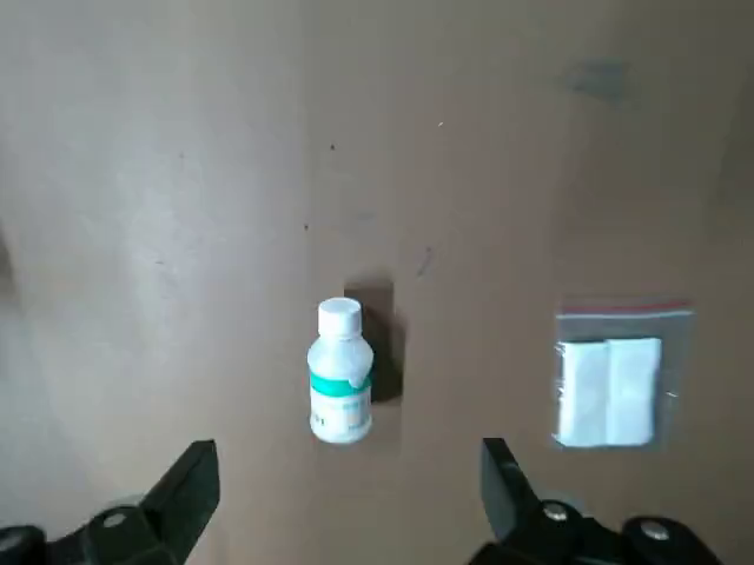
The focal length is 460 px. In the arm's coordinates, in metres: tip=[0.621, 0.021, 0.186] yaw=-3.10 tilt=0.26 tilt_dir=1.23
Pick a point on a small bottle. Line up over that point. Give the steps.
Small bottle: pixel (342, 356)
Going straight down, the gripper lands at: (391, 275)
Offset right in the image ≈ -0.030 m
Offset up in the image ≈ -0.047 m
Image right, in the arm's axes = (cos(yaw), sin(yaw)) = (cos(-3.10), sin(-3.10)) = (-0.999, -0.042)
Image up, in the arm's axes = (-sin(yaw), cos(yaw)) = (0.042, -0.999)
Move = offset right × image right + offset up × image up = -0.030 × (-0.999, -0.042) + (-0.047) × (0.042, -0.999) = (0.028, 0.048) m
Target = tip + move = (0.621, 0.021) + (0.028, 0.048) = (0.649, 0.069) m
Length of the move = √(0.028² + 0.048²) = 0.056 m
Lined up before moving (within 0.02 m)? 0.056 ≥ 0.02, so no
